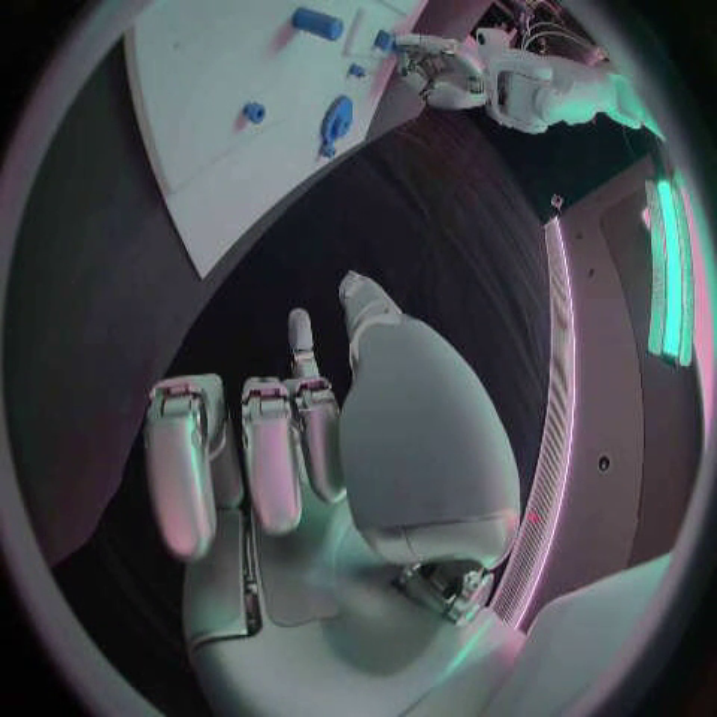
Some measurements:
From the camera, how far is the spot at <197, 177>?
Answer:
~102 millimetres
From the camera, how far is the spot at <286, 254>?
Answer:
~296 millimetres
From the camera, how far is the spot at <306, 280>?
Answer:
~318 millimetres
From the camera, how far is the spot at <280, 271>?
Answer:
~292 millimetres
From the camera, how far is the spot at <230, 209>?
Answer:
~168 millimetres
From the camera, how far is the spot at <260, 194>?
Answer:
~198 millimetres
